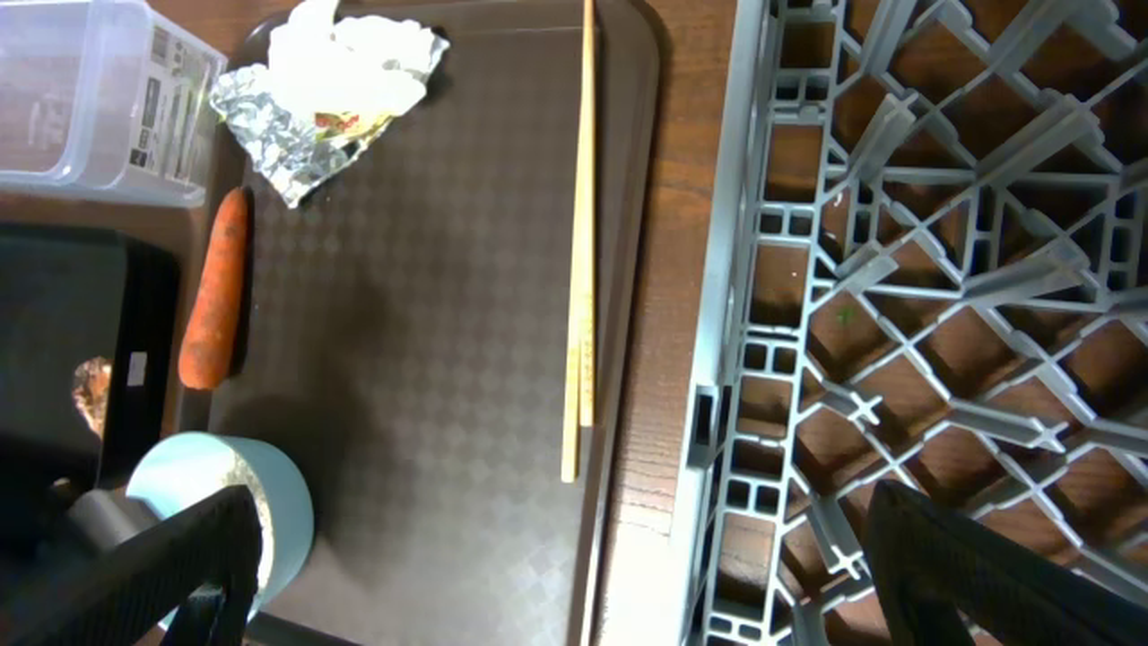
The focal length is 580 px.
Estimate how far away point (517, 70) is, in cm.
34.5
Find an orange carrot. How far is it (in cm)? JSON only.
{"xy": [208, 340], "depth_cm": 37.2}
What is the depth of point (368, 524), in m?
0.36
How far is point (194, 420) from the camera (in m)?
0.40
